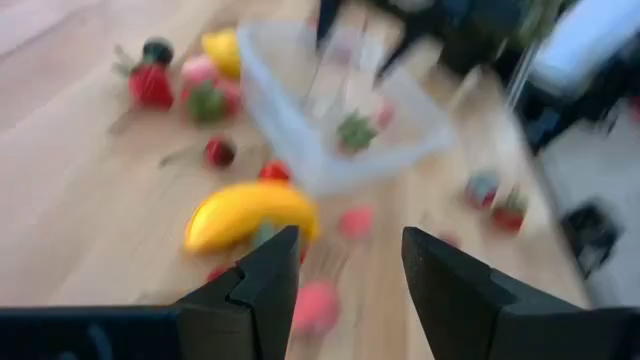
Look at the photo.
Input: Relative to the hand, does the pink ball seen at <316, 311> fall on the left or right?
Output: left
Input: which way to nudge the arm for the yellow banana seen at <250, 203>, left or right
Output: left
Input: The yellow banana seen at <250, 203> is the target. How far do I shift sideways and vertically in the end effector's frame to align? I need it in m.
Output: left 0.06 meters, then down 0.03 meters
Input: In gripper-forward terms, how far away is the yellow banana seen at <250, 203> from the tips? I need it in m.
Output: 0.09 meters
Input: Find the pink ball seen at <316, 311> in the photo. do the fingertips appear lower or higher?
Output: higher
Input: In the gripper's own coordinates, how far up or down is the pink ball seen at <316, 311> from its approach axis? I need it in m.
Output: down 0.09 meters
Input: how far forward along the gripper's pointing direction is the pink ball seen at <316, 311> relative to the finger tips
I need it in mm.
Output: 66 millimeters
